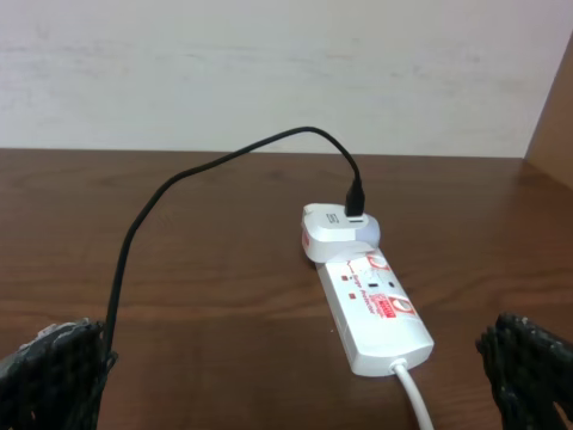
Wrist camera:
If you measured from the camera, would the surface at (93, 213) or the surface at (173, 367) be closer? Tell me briefly. -> The surface at (173, 367) is closer to the camera.
If you measured from the camera, would the charger at (205, 167) or the adapter at (334, 227) be closer? Tell me briefly. -> The adapter is closer to the camera.
If you measured from the camera, would the socket at (379, 303) or the surface at (448, 161) be closer? Tell me briefly. -> The socket at (379, 303) is closer to the camera.
If you measured from the camera, would the surface at (97, 202) or the surface at (544, 352) be closer? Tell me briefly. -> The surface at (544, 352) is closer to the camera.
If you measured from the camera, would the surface at (63, 188) or the surface at (275, 362) be closer? Tell me briefly. -> The surface at (275, 362) is closer to the camera.
